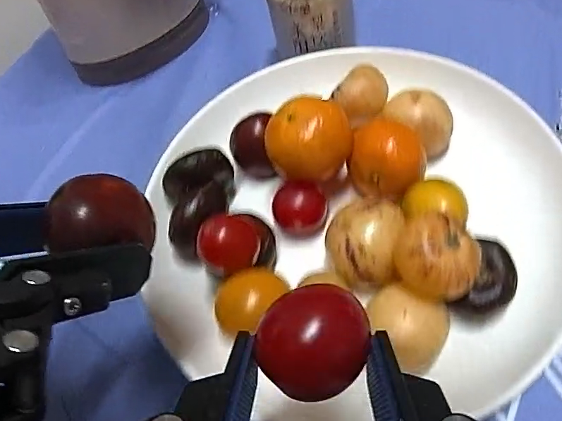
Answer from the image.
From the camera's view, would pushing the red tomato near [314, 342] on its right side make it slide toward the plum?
Yes.
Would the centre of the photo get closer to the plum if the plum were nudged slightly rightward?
Yes.
